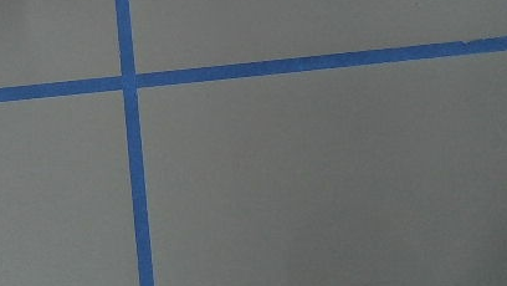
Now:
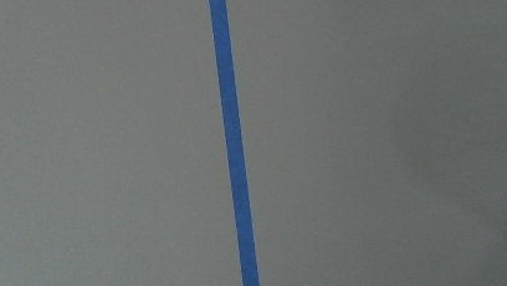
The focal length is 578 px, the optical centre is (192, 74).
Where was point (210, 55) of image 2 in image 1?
[128, 196]
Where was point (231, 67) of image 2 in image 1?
[146, 208]
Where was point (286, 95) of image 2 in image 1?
[193, 233]
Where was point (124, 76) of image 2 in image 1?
[54, 212]
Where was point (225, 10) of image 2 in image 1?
[142, 157]
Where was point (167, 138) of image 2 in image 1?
[88, 268]
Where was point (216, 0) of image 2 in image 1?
[134, 149]
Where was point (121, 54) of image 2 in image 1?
[52, 193]
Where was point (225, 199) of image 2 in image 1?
out of view
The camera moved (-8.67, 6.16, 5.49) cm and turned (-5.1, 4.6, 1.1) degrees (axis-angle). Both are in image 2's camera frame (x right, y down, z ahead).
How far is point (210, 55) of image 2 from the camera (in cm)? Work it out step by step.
Match in image 1: (128, 196)
Lens distortion: small
Without the rotation = (128, 196) rotated by (5.1, -4.6, -1.1) degrees = (84, 146)
Shift in x = 84 - 210 = -126 px
Pixels from centre = 84 - 192 = -108 px
Depth = (focal length * move right - pixels from centre * move ahead) / shift = (578 * (-8.67) - (-108) * 5.49) / (-126) = (-5011.26 - (-592.92)) / (-126) = -4418.34 / (-126) = 35.1 cm
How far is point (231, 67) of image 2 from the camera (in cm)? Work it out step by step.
Match in image 1: (146, 208)
Lens distortion: small
Without the rotation = (146, 208) rotated by (5.1, -4.6, -1.1) degrees = (102, 157)
Shift in x = 102 - 231 = -129 px
Pixels from centre = 102 - 192 = -90 px
Depth = (focal length * move right - pixels from centre * move ahead) / shift = (578 * (-8.67) - (-90) * 5.49) / (-129) = (-5011.26 - (-494.1)) / (-129) = -4517.16 / (-129) = 35.0 cm
